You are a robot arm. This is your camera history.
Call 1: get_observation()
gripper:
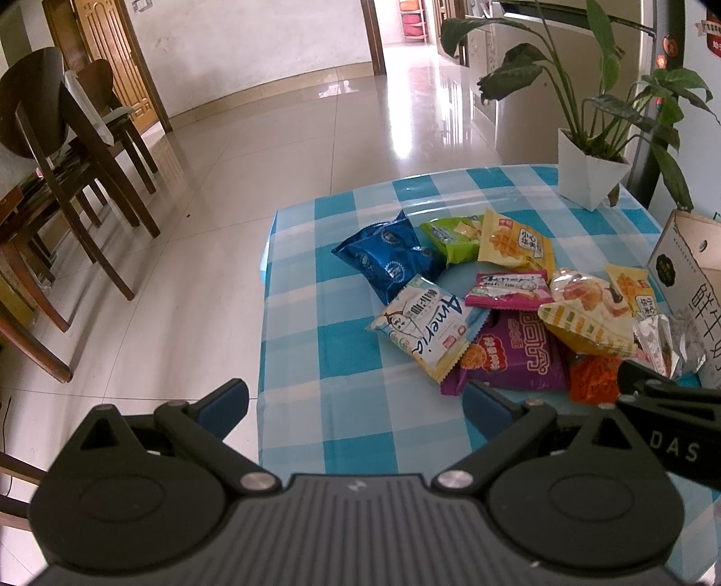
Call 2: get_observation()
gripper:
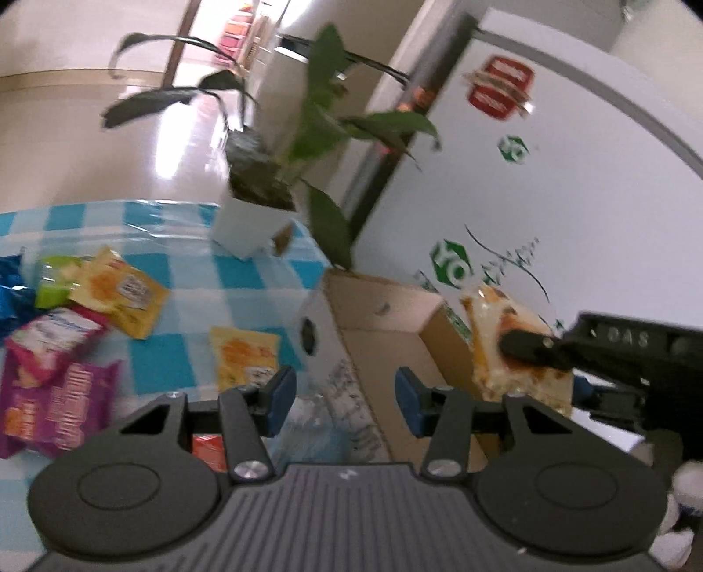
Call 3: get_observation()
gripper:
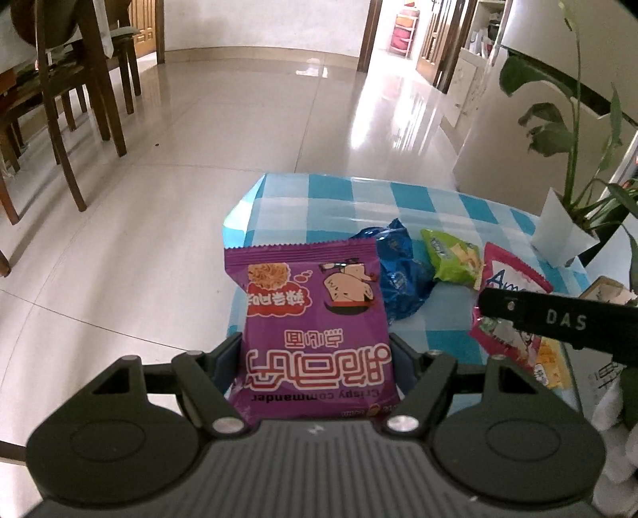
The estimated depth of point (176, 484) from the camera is 3.8 cm.
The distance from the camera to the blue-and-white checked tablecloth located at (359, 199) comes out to 35.7 cm.
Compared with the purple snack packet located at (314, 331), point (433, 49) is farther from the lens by 198.1 cm.
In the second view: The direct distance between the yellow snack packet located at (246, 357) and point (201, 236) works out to 18.9 cm.
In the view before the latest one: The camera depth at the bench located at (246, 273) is 37.6 cm.
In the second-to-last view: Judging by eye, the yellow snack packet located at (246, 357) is 27.5 cm from the camera.
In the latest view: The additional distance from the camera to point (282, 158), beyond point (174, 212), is 22.3 cm.
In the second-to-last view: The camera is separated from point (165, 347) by 25.3 cm.
